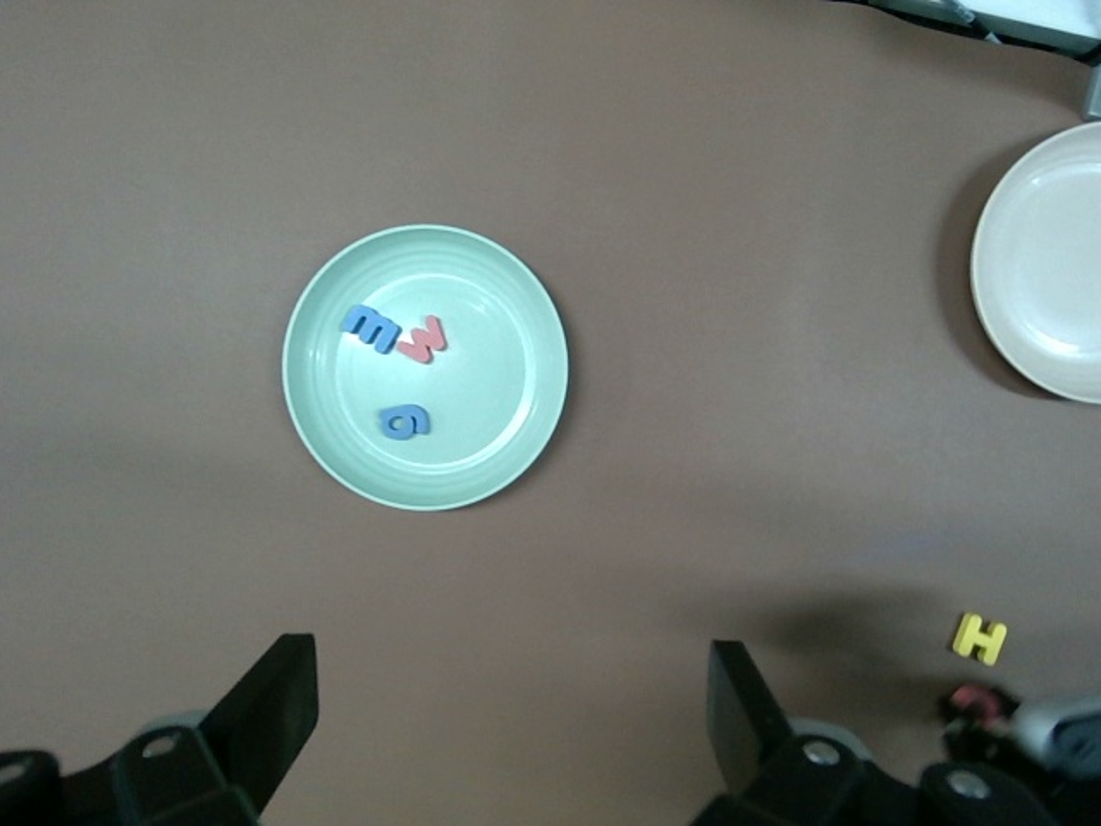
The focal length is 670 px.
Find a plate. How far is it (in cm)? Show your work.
Pixel: (479, 370)
Opposite edges: (282, 368), (566, 368)
Apparent size = 566 − 282 = 284 px
True size ≈ 19.8 cm
Distance from the camera = focal length × true size ÷ apparent size = 670 × 19.8 ÷ 284 = 46.7 cm
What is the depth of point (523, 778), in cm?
50.3
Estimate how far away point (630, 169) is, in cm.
48.7
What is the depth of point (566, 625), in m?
0.499
